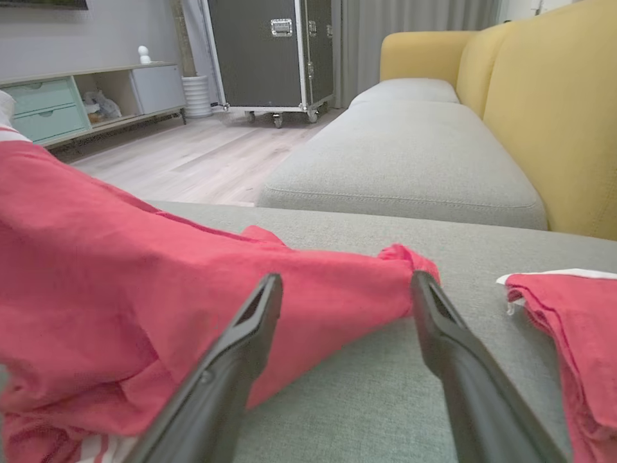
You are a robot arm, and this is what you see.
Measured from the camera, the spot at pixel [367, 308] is 18.8 cm away.
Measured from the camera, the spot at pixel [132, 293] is 17.2 cm away.
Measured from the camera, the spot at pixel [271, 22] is 236.6 cm away.
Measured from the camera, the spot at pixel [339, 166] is 64.9 cm away.
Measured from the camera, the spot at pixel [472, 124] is 97.9 cm away.
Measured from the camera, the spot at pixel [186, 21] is 321.4 cm away.
